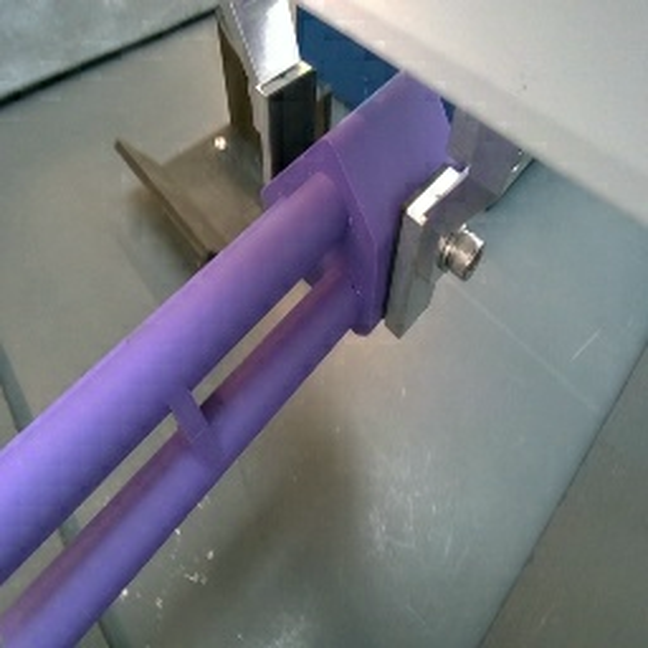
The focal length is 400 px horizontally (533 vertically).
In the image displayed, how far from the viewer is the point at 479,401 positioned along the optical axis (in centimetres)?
23.4

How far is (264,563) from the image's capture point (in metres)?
0.192

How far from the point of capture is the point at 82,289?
27.2 centimetres

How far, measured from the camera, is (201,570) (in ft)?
0.623

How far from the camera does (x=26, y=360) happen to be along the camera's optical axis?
245mm

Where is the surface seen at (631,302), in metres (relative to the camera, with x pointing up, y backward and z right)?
(0.012, -0.270, 0.217)

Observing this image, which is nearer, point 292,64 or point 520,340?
point 292,64

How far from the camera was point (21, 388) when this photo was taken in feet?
0.773

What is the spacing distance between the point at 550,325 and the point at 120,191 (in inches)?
13.02

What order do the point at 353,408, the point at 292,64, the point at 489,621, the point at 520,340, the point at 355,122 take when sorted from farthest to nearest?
the point at 520,340
the point at 353,408
the point at 489,621
the point at 292,64
the point at 355,122

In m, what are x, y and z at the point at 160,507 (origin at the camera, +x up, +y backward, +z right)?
(-0.036, -0.105, -0.041)

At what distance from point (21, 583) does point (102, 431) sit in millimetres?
126

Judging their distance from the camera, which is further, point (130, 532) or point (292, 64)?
point (292, 64)

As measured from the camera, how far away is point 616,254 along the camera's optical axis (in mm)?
291

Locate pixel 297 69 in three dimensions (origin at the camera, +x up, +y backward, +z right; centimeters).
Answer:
(7.2, -14.7, -0.7)

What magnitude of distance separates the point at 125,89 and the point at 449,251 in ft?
1.300

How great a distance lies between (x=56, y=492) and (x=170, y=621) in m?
0.122

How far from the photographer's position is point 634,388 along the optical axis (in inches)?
8.85

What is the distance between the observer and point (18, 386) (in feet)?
0.776

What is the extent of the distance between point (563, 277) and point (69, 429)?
30.5cm

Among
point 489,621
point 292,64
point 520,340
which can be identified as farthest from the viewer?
point 520,340

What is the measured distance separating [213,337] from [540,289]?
9.99 inches

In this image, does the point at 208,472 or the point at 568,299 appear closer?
the point at 208,472
